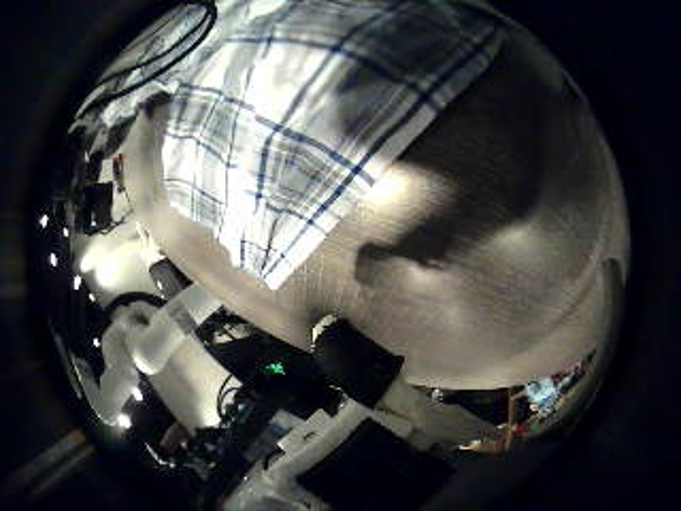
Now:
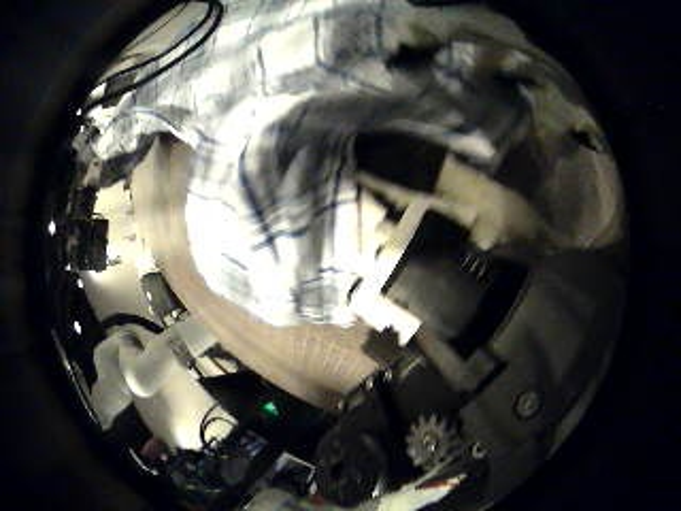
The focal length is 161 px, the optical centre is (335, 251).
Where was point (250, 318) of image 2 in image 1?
[224, 248]
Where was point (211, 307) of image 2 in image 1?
[198, 256]
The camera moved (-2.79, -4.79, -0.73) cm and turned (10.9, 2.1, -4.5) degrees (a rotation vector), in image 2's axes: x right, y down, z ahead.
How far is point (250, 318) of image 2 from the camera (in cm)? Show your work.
In image 1: (224, 248)
Lens distortion: too large to triangulate
Depth ≈ 13.1 cm
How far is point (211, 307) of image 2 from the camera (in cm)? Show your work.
In image 1: (198, 256)
Lens distortion: too large to triangulate
Depth ≈ 16.5 cm
